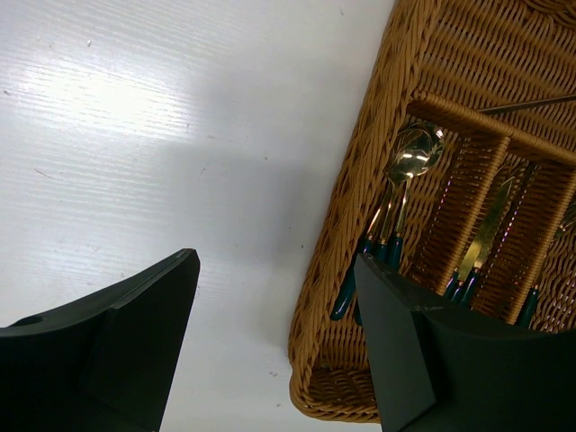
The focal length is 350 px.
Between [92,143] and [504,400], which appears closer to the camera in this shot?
[504,400]

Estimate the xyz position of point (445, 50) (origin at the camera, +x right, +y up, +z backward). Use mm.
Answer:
(130, 140, -291)

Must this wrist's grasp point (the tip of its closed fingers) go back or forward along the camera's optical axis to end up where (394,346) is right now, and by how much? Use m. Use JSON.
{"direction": "back", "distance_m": 0.055}

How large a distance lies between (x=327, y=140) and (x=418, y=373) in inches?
9.42

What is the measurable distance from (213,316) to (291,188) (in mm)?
134

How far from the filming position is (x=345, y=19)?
271 millimetres

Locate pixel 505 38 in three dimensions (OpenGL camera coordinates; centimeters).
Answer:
(18.5, 15.4, -29.7)

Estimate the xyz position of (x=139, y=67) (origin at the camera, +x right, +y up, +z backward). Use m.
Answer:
(-0.106, 0.109, -0.251)

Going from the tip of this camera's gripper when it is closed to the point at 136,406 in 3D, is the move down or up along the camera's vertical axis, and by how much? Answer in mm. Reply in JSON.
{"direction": "down", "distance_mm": 33}

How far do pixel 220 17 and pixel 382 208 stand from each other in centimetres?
19.7

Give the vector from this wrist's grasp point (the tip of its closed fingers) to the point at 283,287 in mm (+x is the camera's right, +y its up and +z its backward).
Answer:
(2, -46, -174)

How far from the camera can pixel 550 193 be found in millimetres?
310

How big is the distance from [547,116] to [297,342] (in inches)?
12.23

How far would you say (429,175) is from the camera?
31.7 centimetres

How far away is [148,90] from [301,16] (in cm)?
12.7

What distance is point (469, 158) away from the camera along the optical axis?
0.978 ft

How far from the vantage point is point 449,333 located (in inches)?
2.53

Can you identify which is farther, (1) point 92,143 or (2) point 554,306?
(2) point 554,306

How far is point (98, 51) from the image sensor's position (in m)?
0.242

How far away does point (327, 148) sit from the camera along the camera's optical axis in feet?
0.973

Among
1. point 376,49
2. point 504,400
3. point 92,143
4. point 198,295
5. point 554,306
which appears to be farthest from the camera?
point 554,306

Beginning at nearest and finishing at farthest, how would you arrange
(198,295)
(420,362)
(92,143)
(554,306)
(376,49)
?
(420,362), (92,143), (376,49), (198,295), (554,306)

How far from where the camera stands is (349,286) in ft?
1.042

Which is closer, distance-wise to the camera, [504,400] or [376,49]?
[504,400]

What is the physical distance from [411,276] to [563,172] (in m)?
0.157

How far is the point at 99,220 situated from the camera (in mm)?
273

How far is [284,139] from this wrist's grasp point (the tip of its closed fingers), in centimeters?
16.0
